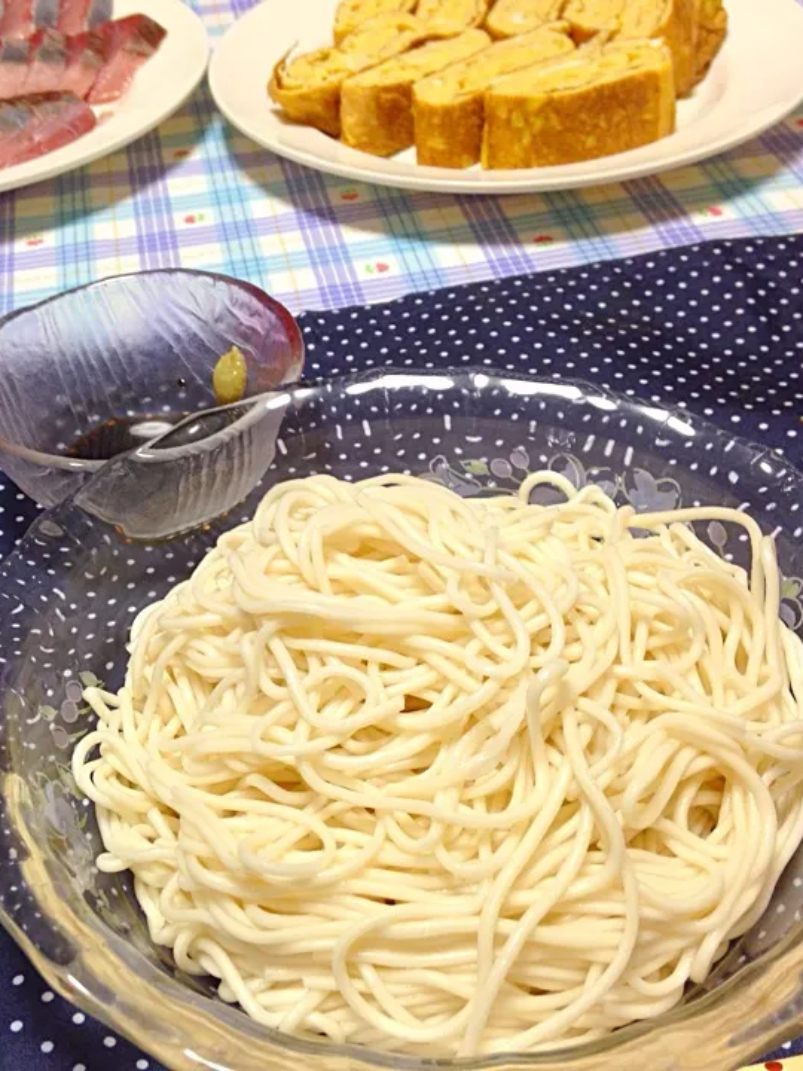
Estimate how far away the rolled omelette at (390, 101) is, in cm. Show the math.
Opposite edges: (340, 113), (491, 44)
Physical size ≈ 6.0 cm
Size in the image = √((491 − 340)² + (113 − 44)²) = 166 px
Focal length ≈ 1300 px
Depth = focal length × physical size ÷ size in the image = 1300 × 6.0 ÷ 166 = 47.0 cm
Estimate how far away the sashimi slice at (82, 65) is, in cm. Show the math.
Opposite edges: (89, 31), (82, 98)
Physical size ≈ 2.7 cm
Size in the image = √((89 − 82)² + (98 − 31)²) = 67 px
Depth = focal length × physical size ÷ size in the image = 1300 × 2.7 ÷ 67 = 52.4 cm
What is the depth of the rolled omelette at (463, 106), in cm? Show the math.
Opposite edges: (543, 26), (424, 165)
Physical size ≈ 6.4 cm
Size in the image = √((543 − 424)² + (165 − 26)²) = 183 px
Depth = focal length × physical size ÷ size in the image = 1300 × 6.4 ÷ 183 = 45.5 cm
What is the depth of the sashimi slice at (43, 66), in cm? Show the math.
Opposite edges: (51, 30), (42, 94)
Physical size ≈ 2.6 cm
Size in the image = √((51 − 42)² + (94 − 30)²) = 65 px
Depth = focal length × physical size ÷ size in the image = 1300 × 2.6 ÷ 65 = 52.0 cm
